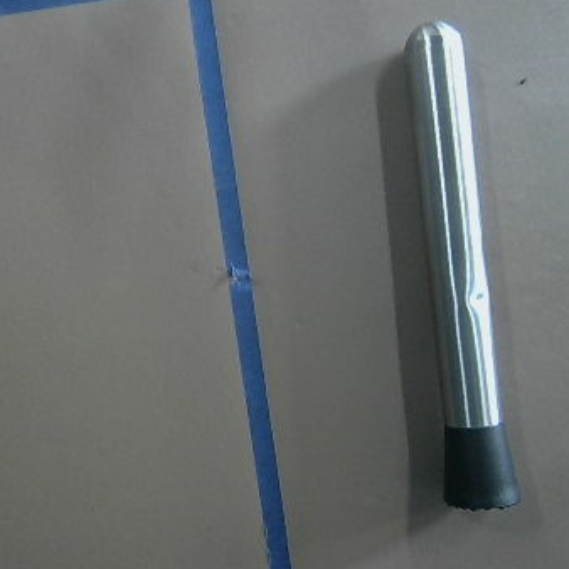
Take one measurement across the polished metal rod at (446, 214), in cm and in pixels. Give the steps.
Real size ≈ 20.7 cm
Edges: (423, 25), (483, 506)
Size in pixels = sqrt((483 - 423)^2 + (506 - 25)^2) = 485 px
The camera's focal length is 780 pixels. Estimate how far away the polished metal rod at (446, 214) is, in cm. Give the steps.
Depth = focal length * real size / size in pixels = 780 * 20.7 / 485 = 33.3 cm
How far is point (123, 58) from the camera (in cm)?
34.7
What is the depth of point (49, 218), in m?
0.35
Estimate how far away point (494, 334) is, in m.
0.35
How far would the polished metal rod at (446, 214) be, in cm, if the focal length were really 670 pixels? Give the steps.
Depth = focal length * real size / size in pixels = 670 * 20.7 / 485 = 28.6 cm
